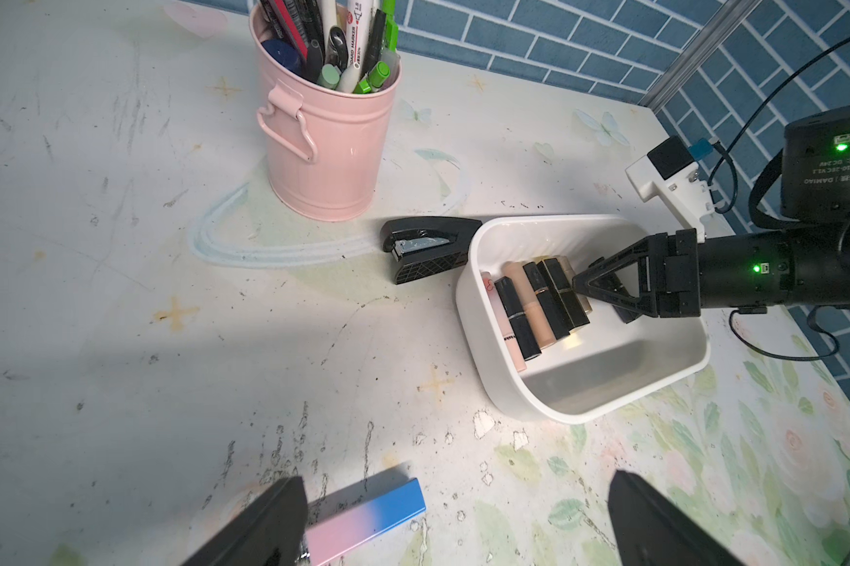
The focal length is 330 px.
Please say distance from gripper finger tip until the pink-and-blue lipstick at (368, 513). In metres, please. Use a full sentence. The separation between the fingertips and the pink-and-blue lipstick at (368, 513) measures 0.136 meters.
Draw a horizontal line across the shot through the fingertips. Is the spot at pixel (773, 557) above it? No.
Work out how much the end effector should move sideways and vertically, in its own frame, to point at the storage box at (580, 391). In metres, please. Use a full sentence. Aligning the claw with the storage box at (580, 391) in the gripper's own frame takes 0.119 meters to the right and 0.131 meters down.
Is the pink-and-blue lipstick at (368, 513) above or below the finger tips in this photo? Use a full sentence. In the photo, the pink-and-blue lipstick at (368, 513) is below the finger tips.
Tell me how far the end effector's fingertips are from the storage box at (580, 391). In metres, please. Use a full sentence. The distance separating the storage box at (580, 391) from the fingertips is 0.251 meters.
